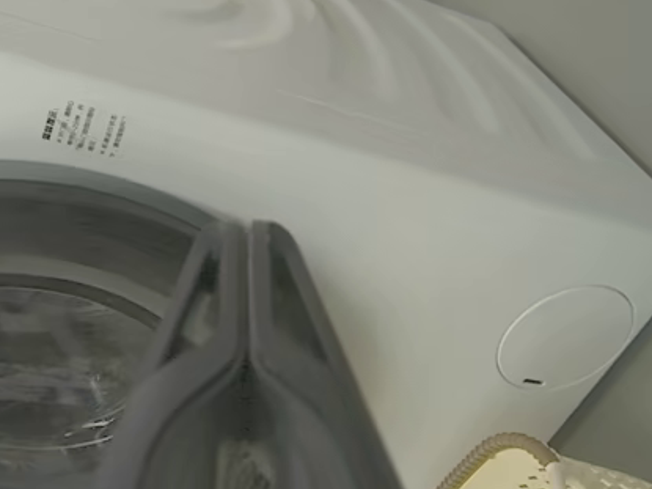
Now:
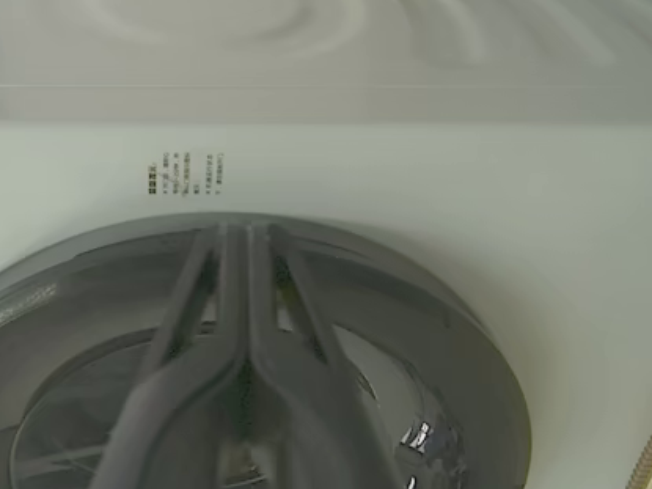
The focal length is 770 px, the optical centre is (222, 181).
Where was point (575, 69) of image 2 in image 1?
[466, 129]
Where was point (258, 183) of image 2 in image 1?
[153, 155]
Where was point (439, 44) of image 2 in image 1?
[351, 71]
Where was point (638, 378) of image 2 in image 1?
[447, 422]
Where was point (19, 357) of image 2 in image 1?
out of view
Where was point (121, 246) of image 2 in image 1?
out of view
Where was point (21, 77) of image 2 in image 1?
out of view
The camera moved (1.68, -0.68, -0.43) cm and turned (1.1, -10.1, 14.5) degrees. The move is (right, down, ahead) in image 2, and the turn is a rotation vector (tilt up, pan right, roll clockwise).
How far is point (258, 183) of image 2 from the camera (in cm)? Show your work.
In image 1: (153, 155)
Lens distortion: small
With the camera's turn undone = (153, 155) rotated by (-1.1, 10.1, -14.5) degrees = (285, 171)
Parallax in x = 285 − 258 = 27 px
Pixels from centre = 285 − 222 = 63 px
Depth = (focal length × move right − pixels from centre × move ahead) / parallax = (770 × 1.68 − 63 × (-0.43)) / 27 = (1293.6 − (-27.09)) / 27 = 1320.69 / 27 = 48.9 cm
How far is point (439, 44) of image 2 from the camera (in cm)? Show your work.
In image 1: (351, 71)
Lens distortion: small
With the camera's turn undone = (351, 71) rotated by (-1.1, 10.1, -14.5) degrees = (462, 34)
Parallax in x = 462 − 439 = 23 px
Pixels from centre = 462 − 222 = 240 px
Depth = (focal length × move right − pixels from centre × move ahead) / parallax = (770 × 1.68 − 240 × (-0.43)) / 23 = (1293.6 − (-103.2)) / 23 = 1396.8 / 23 = 60.7 cm
